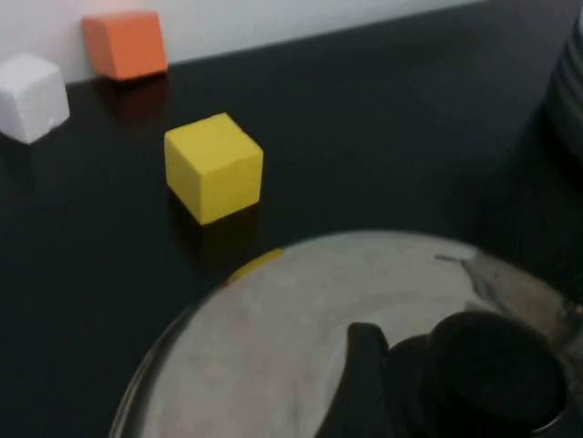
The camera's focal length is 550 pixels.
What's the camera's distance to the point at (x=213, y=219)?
It's about 294 millimetres away.
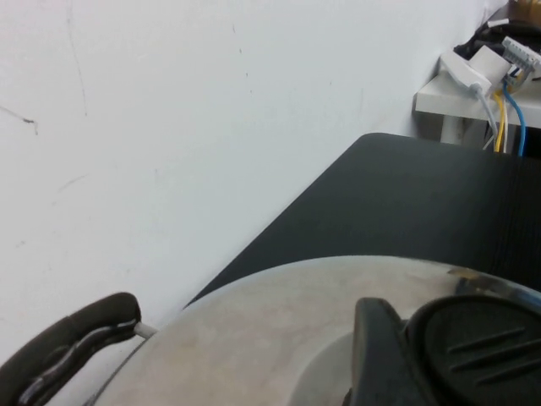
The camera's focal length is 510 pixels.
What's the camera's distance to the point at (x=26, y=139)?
It's about 263 millimetres away.
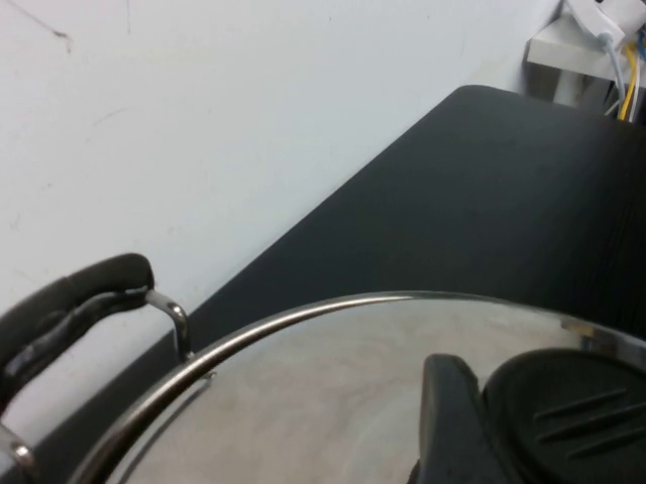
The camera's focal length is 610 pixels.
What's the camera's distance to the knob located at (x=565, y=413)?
It's about 115 millimetres away.
